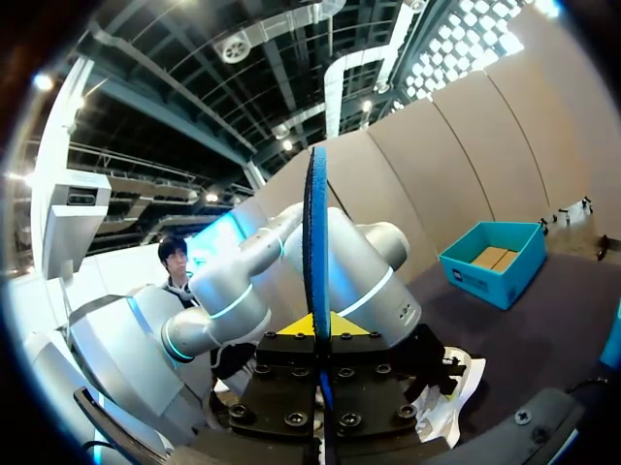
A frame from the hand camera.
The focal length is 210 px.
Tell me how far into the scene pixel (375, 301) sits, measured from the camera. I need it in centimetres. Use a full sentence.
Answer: In this image, the depth of pixel (375, 301) is roughly 21.1 centimetres.
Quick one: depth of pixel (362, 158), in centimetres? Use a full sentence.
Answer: Measured from the camera, pixel (362, 158) is 180.4 centimetres away.
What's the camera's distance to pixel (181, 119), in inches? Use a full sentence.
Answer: The distance between the lens and pixel (181, 119) is 121.7 inches.
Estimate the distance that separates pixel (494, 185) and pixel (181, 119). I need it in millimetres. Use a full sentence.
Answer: distance from pixel (494, 185) to pixel (181, 119) is roughly 5516 millimetres
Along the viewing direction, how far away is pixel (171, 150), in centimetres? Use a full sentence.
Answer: The distance between the lens and pixel (171, 150) is 384.2 centimetres.
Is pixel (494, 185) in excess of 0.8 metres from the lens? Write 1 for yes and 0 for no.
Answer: 1
